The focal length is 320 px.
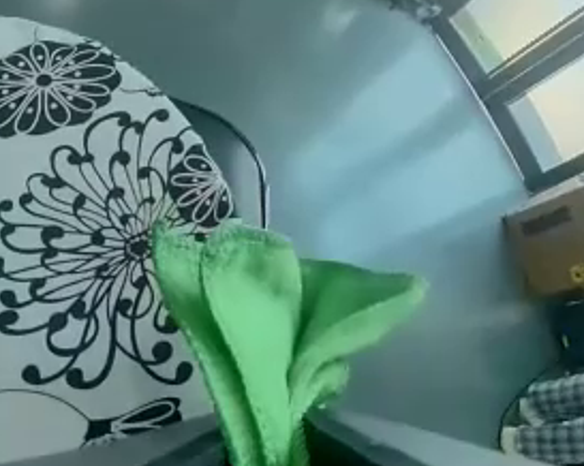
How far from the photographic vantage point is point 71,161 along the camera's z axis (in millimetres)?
160

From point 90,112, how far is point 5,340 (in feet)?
0.452

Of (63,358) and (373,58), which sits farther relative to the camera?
(373,58)

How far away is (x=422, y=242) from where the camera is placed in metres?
1.095

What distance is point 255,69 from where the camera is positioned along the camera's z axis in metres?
0.948

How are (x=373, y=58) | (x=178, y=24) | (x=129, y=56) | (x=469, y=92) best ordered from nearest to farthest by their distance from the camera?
(x=129, y=56) < (x=178, y=24) < (x=373, y=58) < (x=469, y=92)

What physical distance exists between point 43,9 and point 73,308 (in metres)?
0.953

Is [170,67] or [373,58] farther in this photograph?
[373,58]

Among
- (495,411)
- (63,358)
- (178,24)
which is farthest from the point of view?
(495,411)

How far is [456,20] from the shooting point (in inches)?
84.25

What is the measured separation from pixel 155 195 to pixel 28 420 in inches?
5.32

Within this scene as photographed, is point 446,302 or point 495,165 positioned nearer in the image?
point 446,302

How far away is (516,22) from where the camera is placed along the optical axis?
181.0 centimetres

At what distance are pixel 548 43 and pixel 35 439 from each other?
2763mm

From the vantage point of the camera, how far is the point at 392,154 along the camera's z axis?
119.7 cm

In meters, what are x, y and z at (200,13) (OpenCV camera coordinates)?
(-0.290, -0.710, 0.911)

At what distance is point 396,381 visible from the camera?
80.6 cm

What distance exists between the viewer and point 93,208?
0.159 meters

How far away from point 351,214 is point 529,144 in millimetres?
1974

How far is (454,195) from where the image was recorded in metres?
1.367

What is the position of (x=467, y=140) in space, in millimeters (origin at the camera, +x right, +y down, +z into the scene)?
(1021, -551, 1727)

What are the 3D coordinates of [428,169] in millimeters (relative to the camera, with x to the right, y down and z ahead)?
(588, -275, 1322)

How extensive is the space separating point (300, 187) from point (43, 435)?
0.799 meters
